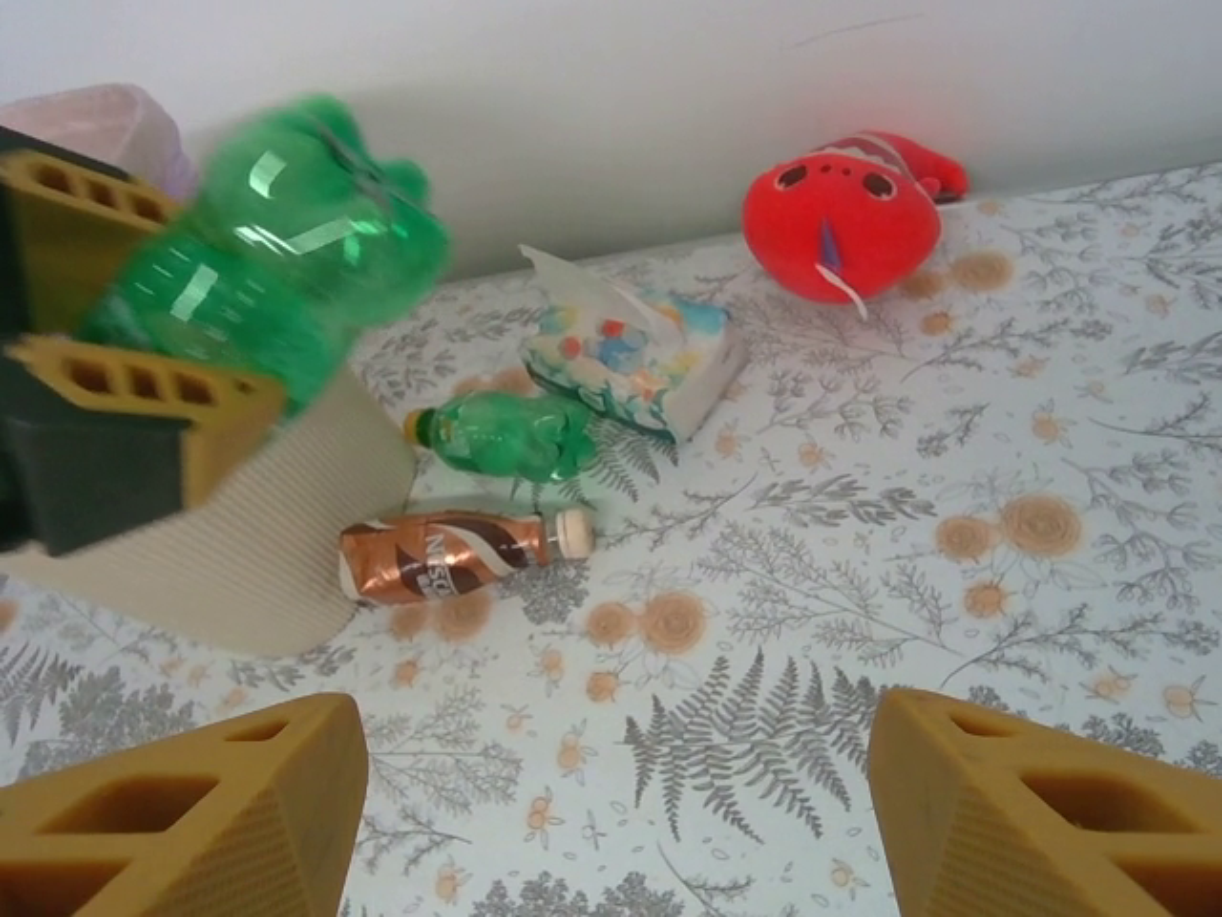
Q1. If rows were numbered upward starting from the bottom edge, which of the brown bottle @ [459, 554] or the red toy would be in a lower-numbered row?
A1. the brown bottle

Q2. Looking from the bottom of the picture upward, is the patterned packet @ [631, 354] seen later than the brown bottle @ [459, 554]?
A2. yes

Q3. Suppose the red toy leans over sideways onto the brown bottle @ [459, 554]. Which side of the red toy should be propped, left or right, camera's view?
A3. left

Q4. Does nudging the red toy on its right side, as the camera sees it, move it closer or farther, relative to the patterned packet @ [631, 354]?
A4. closer

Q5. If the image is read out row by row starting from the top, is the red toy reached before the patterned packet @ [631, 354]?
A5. yes

